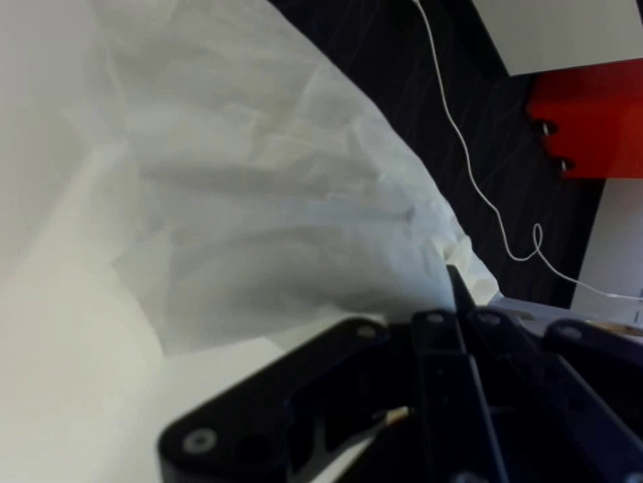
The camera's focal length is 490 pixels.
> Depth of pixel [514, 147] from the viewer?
184.5 centimetres
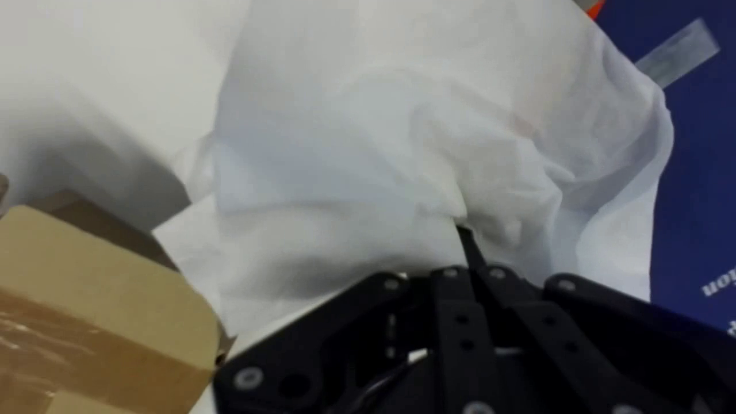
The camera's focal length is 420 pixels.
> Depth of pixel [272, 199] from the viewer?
13.2 centimetres
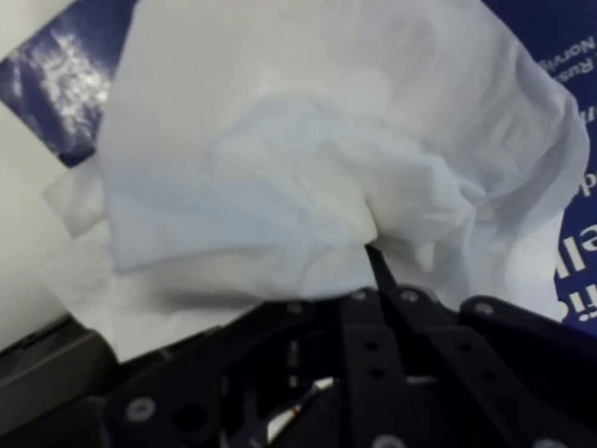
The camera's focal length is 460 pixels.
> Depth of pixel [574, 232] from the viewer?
19.7 centimetres
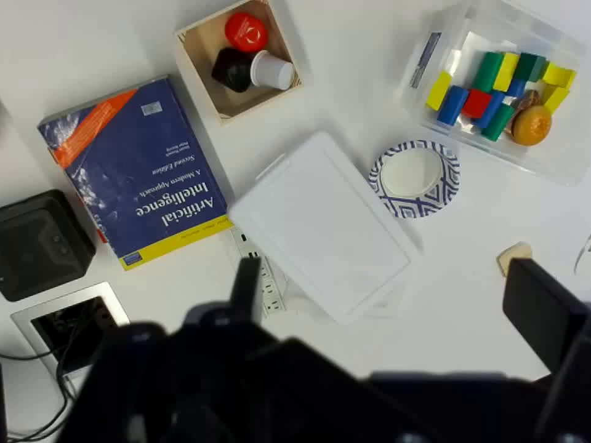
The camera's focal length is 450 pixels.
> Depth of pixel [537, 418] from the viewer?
8.0 centimetres
